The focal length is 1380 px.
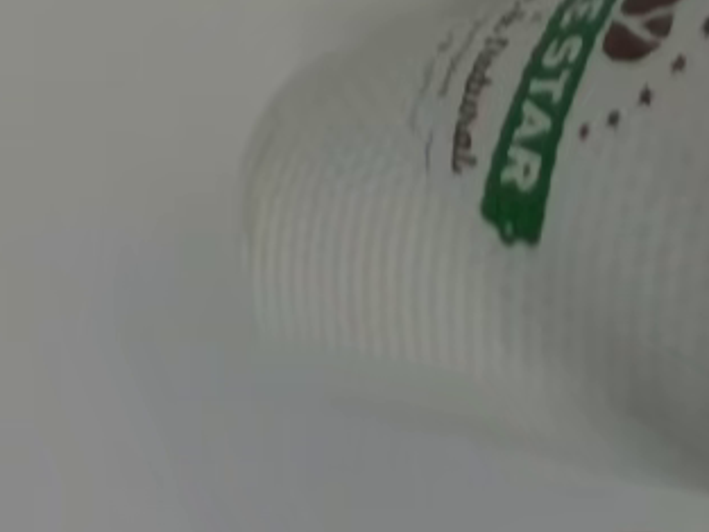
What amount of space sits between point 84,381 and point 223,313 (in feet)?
0.166

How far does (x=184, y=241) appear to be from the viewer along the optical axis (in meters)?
0.321

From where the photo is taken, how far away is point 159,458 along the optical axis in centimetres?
34.4

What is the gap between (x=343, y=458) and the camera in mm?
313

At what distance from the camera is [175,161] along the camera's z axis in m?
0.316

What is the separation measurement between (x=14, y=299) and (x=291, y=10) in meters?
0.115

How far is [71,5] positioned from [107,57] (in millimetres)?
14

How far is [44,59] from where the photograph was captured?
0.329 meters

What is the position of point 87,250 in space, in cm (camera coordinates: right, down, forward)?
(-6.3, -0.4, 33.8)

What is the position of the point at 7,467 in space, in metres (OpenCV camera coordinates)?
(-0.091, 0.053, 0.375)

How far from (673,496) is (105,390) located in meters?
0.147

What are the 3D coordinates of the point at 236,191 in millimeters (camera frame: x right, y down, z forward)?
(-26, -16, 308)

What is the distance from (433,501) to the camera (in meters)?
0.302

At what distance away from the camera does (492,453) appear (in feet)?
0.951

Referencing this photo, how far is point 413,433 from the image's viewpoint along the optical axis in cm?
30.0

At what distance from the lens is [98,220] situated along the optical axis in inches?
13.13

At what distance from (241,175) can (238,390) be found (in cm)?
5.2
